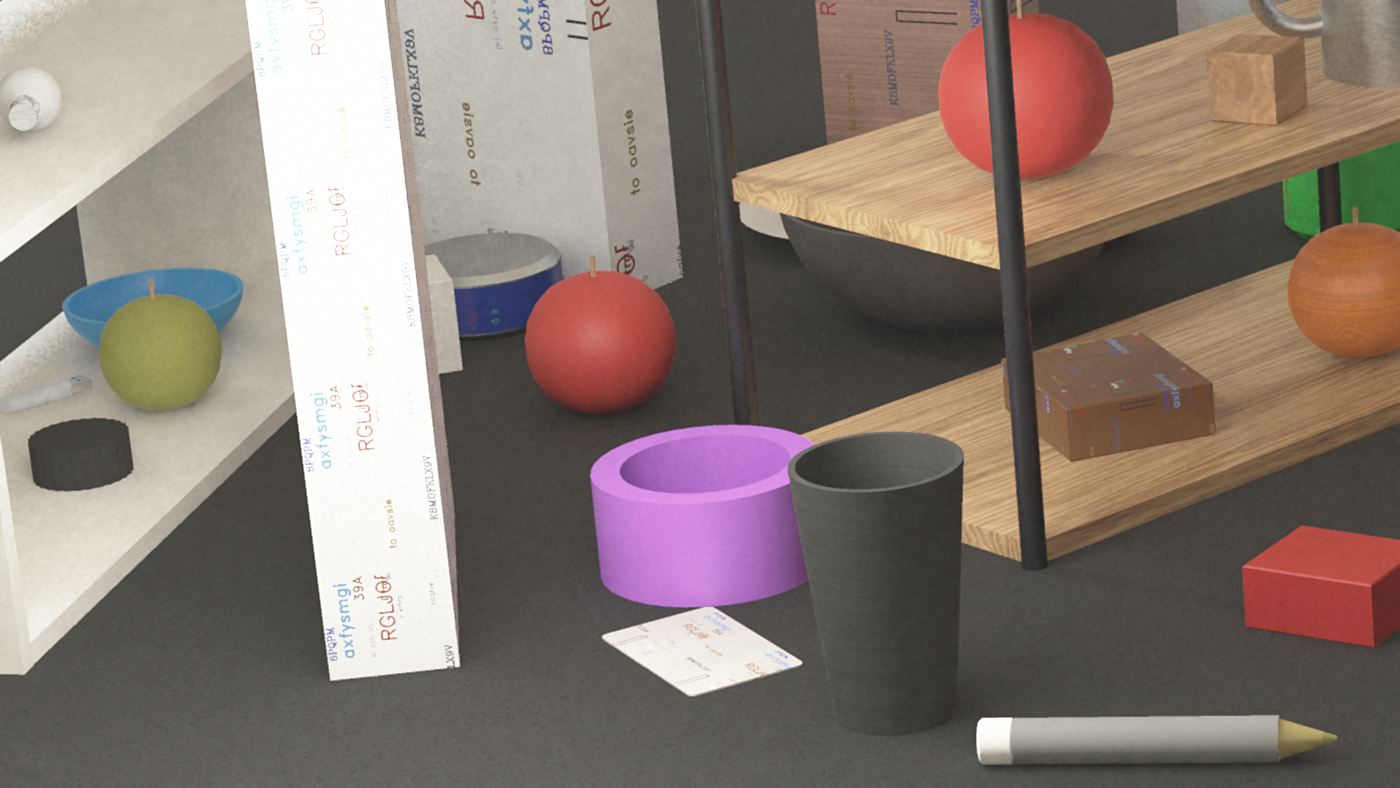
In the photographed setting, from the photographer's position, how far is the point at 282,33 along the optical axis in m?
1.920

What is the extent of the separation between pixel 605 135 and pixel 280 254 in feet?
1.721

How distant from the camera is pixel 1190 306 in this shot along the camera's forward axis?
2.358 m

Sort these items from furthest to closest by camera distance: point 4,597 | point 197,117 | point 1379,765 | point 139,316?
point 197,117, point 139,316, point 4,597, point 1379,765

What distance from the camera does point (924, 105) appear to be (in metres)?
2.631

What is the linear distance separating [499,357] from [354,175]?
481 mm

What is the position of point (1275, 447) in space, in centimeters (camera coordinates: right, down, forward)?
(26.3, 2.4, 215.1)

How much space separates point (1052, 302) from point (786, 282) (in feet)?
0.507

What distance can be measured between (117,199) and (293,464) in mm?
309

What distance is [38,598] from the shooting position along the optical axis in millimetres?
2110

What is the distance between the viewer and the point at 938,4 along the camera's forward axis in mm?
2606

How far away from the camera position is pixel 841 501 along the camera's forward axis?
1.859 metres

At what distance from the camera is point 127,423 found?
2.335 meters

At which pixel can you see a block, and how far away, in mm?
(1326, 587), 1944 mm

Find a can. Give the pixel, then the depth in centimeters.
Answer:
(497, 280), 243.2 centimeters

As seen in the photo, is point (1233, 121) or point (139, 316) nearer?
point (1233, 121)

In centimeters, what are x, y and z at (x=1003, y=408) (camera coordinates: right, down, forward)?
(14.4, 0.7, 223.7)

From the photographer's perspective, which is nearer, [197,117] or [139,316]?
[139,316]

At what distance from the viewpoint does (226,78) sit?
227.1cm
